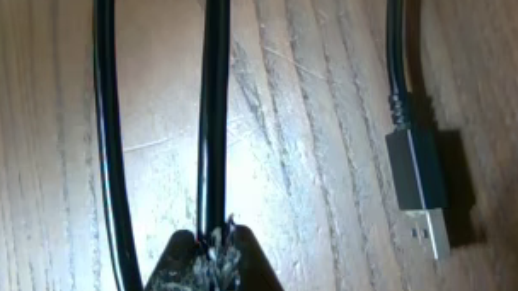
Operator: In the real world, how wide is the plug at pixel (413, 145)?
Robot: I'd put it at 1.2 cm.
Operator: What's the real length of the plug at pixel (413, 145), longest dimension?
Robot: Approximately 3.5 cm.
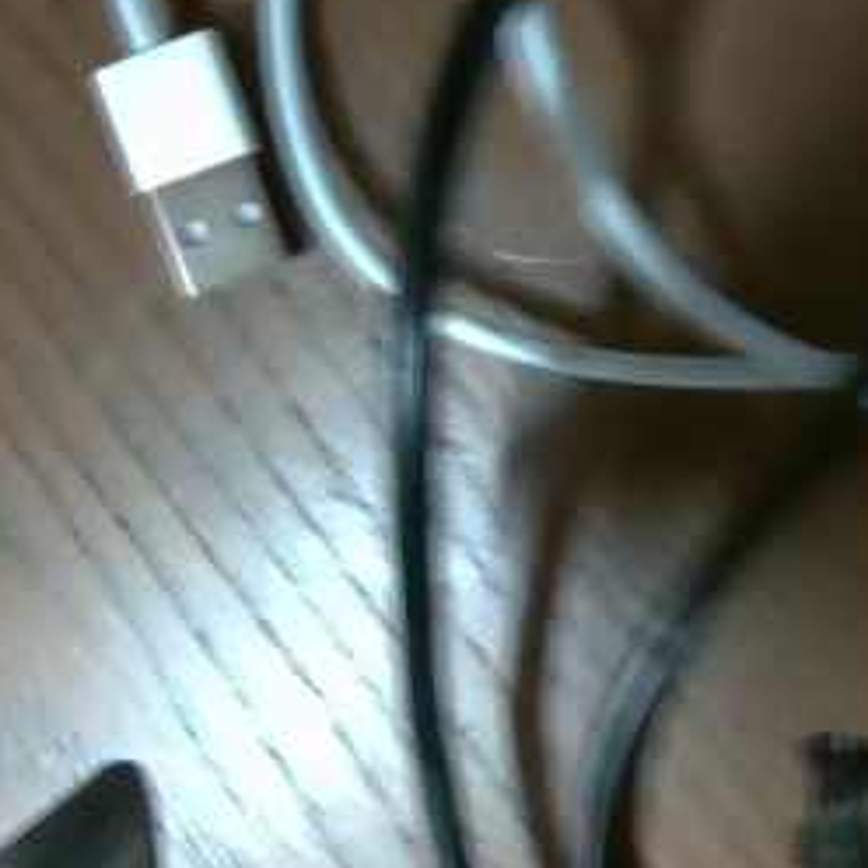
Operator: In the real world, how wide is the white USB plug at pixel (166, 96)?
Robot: I'd put it at 1.5 cm.
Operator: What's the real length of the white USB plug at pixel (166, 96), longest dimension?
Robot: Approximately 2.6 cm.
